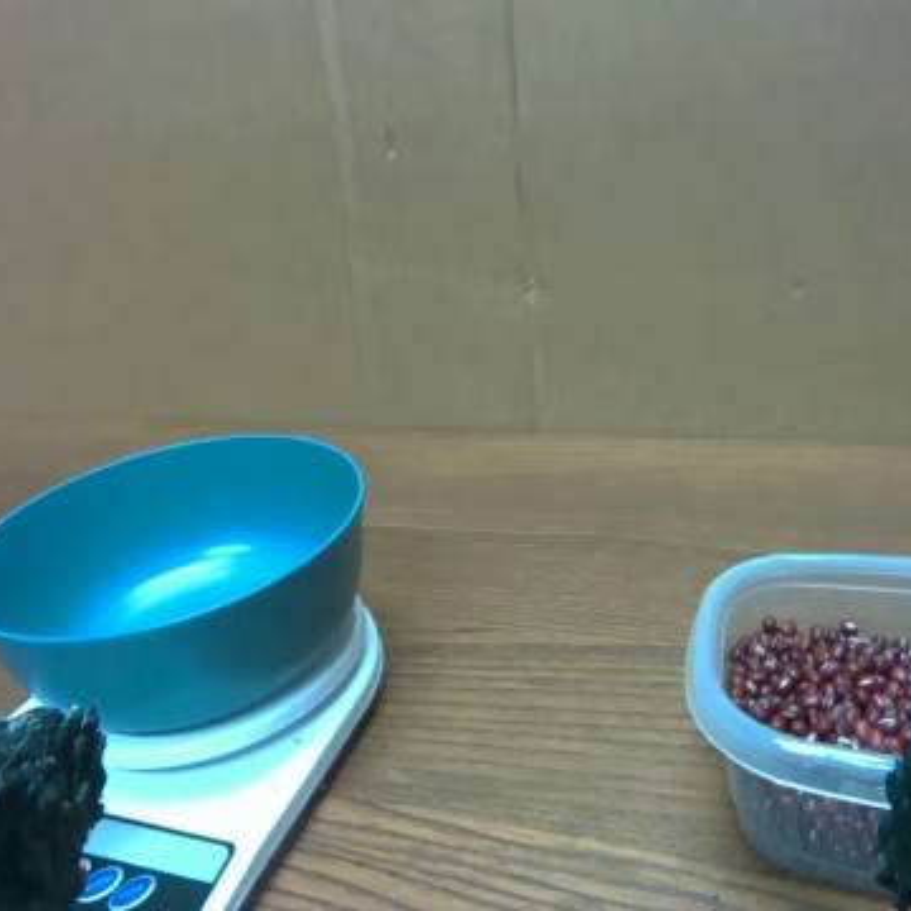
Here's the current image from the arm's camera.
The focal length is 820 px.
Q1. How far forward is the blue bowl at column 155, row 590, measured from the fingertips along where the gripper points? Report lengths in cm. Leave out the unit.
A1. 27.1

Q2. to reach the white scale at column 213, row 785 the gripper should move how much each direction in its frame
Report lengths in cm.
A2. left: 11.5, then down: 17.8, then forward: 16.2

Q3. How big is the sideways gap from the hand to the blue bowl at column 155, row 590, and which way? Report lengths in cm.
A3. left: 17.8

